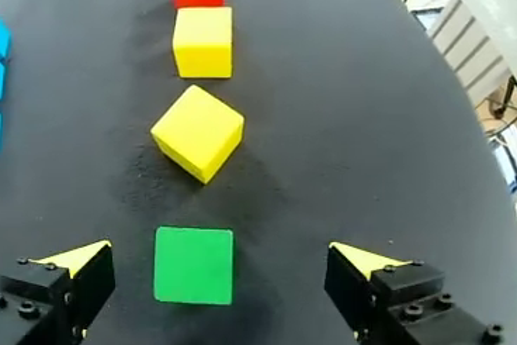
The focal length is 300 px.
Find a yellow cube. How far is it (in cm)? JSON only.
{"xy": [203, 30], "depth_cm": 14.9}
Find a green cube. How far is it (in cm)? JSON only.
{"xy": [194, 258], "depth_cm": 10.7}
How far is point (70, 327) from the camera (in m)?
0.065
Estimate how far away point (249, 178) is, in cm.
15.1
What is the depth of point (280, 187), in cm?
14.8
